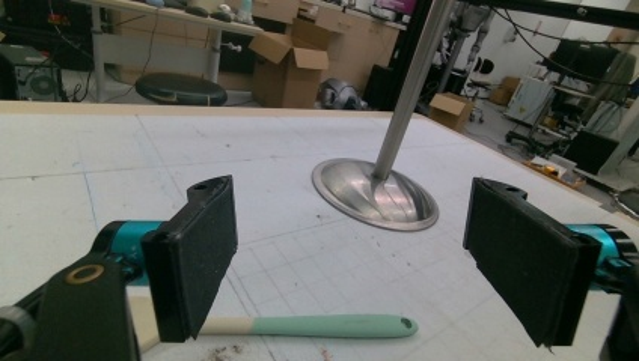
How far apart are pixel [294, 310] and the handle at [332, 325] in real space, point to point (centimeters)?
About 2.6 centimetres
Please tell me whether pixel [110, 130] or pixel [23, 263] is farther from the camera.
Pixel [110, 130]
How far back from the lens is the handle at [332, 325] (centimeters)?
About 20.4 centimetres
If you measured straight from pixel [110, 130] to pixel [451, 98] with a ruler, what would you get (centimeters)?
About 304.5 centimetres
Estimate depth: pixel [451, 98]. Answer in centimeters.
About 295.9 centimetres
